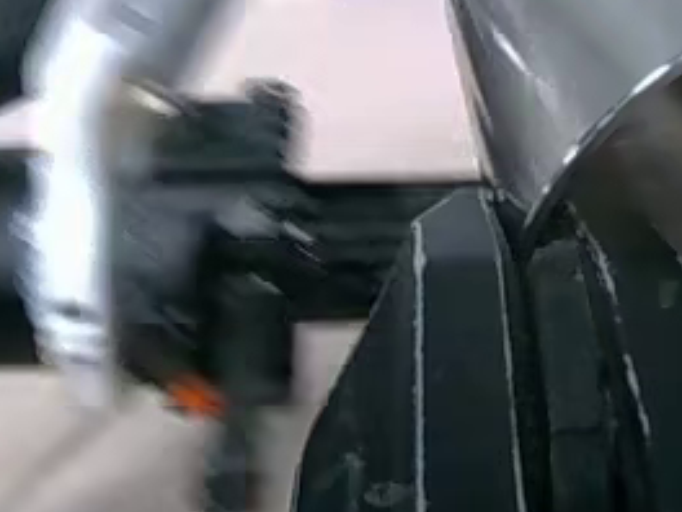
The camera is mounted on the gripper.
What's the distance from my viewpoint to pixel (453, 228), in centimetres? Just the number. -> 8.1
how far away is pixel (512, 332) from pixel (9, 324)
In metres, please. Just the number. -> 0.165
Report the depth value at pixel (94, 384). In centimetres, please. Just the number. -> 21.2
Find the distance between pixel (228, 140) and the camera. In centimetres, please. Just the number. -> 21.7
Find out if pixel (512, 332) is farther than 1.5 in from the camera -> Yes
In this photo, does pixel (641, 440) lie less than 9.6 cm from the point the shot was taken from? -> Yes
